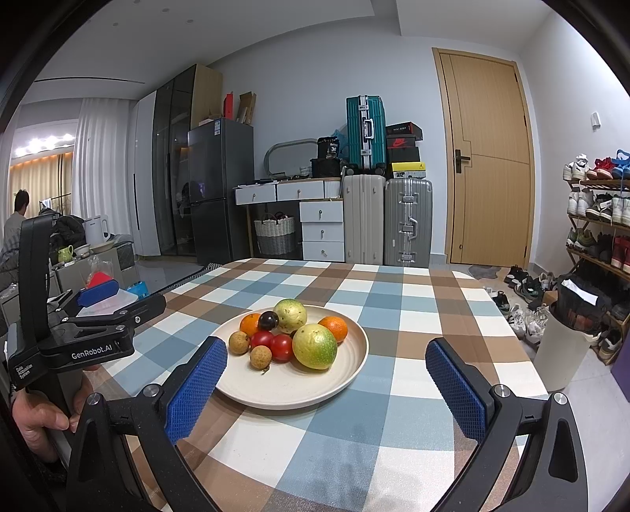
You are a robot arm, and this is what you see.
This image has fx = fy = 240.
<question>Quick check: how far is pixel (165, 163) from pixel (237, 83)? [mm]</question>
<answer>1286</answer>
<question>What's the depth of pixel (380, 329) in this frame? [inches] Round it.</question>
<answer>13</answer>
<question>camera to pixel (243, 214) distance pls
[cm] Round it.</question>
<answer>226</answer>
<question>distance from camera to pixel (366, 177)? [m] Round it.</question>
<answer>1.64</answer>
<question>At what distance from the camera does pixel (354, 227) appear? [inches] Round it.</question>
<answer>71</answer>
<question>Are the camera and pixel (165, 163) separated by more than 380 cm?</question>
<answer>no</answer>
